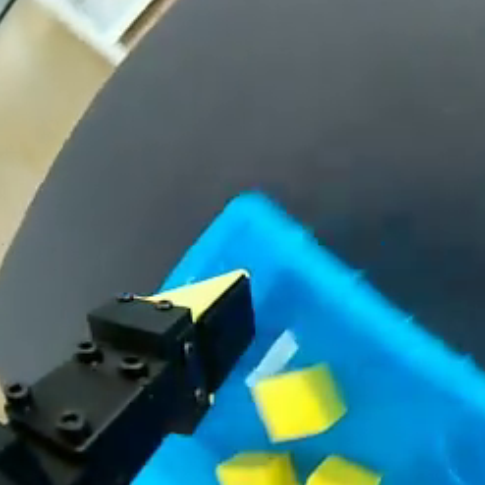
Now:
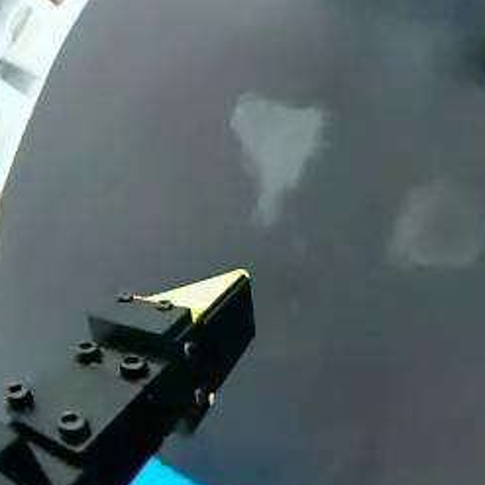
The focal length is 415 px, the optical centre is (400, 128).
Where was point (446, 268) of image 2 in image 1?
out of view
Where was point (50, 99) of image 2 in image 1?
out of view
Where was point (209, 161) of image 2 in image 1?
out of view
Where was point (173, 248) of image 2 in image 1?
[440, 35]
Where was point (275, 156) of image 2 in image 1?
out of view
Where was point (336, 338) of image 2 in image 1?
out of view
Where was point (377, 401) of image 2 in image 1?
out of view
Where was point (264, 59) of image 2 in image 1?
out of view
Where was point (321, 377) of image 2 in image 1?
out of view
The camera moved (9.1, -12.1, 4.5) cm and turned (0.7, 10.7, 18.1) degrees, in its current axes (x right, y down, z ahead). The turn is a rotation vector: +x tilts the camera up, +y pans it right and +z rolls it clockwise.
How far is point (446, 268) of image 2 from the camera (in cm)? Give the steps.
Match in image 1: out of view, so can't triangulate
Depth ≈ 19.1 cm
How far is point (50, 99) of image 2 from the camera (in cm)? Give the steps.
Match in image 1: out of view, so can't triangulate
Depth ≈ 25.6 cm
